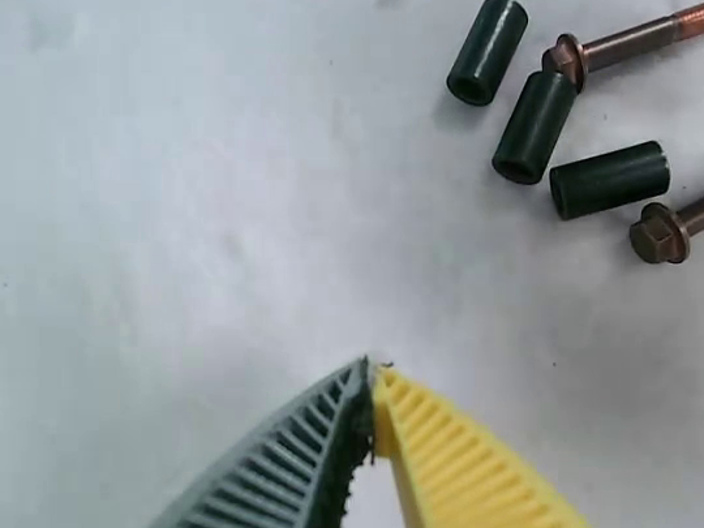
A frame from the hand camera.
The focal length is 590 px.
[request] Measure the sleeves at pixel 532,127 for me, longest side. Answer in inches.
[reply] ~1.4 in.
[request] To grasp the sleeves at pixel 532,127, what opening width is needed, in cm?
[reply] ~1.6 cm.
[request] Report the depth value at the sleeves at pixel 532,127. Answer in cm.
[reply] ~17.9 cm.
